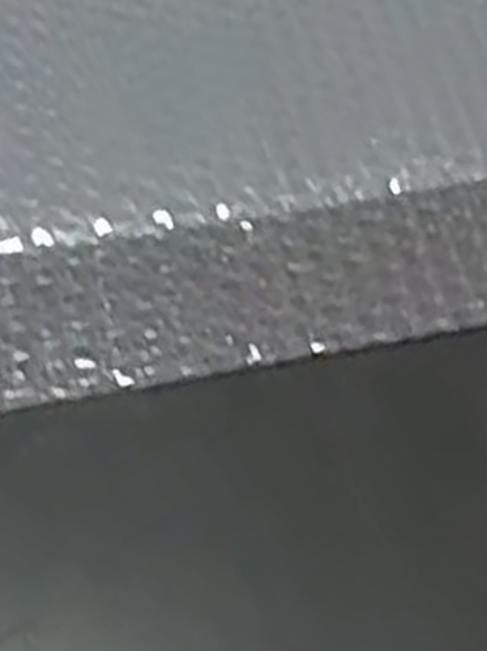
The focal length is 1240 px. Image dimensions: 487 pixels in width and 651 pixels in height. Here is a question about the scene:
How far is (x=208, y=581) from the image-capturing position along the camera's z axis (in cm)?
39.9

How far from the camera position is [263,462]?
0.42 m

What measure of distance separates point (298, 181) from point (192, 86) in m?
0.06

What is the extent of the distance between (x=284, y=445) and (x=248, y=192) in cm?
10.2

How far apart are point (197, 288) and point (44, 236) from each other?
0.198ft

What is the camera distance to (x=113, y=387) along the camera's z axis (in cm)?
42.6

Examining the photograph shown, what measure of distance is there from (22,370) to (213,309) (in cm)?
6.8

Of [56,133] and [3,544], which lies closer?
[3,544]

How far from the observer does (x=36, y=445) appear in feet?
1.37

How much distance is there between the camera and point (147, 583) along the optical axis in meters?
0.40

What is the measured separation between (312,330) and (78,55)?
0.16 metres

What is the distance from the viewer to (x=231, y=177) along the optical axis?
1.552 feet

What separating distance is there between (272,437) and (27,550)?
85 mm

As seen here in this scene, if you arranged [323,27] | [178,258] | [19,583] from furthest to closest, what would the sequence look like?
[323,27], [178,258], [19,583]

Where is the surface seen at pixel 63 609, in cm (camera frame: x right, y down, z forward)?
(-5.4, 8.4, 39.0)

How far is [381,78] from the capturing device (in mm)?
496

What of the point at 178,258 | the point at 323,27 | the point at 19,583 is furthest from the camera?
the point at 323,27

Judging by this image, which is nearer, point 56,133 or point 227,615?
point 227,615

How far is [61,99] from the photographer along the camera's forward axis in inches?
19.33

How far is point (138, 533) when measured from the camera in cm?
40.3

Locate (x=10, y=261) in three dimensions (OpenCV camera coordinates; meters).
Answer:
(-0.084, -0.023, 0.453)

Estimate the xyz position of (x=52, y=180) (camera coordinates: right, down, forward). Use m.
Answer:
(-0.072, -0.055, 0.470)
